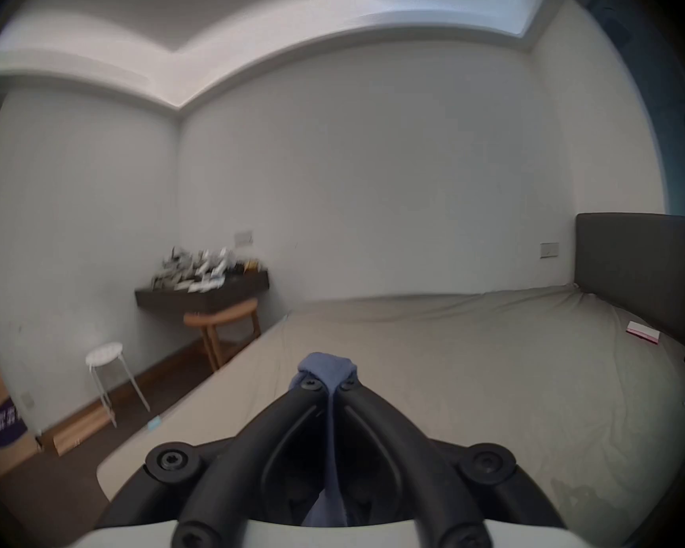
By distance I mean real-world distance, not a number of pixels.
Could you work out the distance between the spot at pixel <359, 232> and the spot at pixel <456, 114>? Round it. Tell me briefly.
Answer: My estimate is 102 centimeters.
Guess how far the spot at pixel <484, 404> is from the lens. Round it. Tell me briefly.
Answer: Estimated at 45 centimeters.
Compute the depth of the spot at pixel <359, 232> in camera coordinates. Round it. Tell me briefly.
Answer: 139 centimeters from the camera.
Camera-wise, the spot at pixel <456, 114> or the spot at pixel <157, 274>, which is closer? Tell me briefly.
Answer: the spot at pixel <456, 114>
